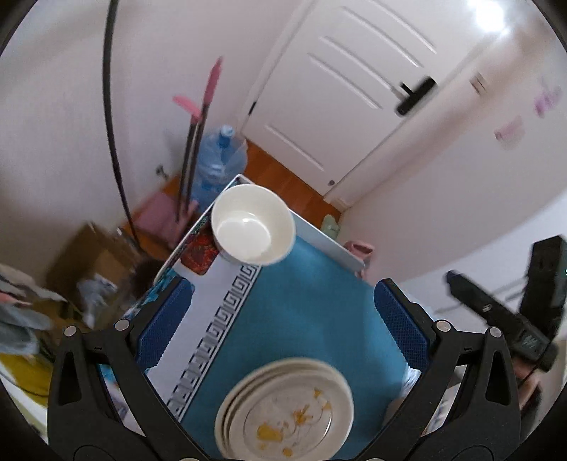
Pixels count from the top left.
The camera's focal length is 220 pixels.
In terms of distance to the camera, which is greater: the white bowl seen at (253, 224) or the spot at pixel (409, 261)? The spot at pixel (409, 261).
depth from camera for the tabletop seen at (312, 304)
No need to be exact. 33 centimeters.
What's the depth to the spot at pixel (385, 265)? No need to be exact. 86 centimeters.
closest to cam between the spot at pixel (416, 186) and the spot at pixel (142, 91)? The spot at pixel (142, 91).
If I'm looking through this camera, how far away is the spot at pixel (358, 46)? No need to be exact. 80 centimeters.
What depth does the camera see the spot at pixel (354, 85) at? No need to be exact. 97 centimeters.
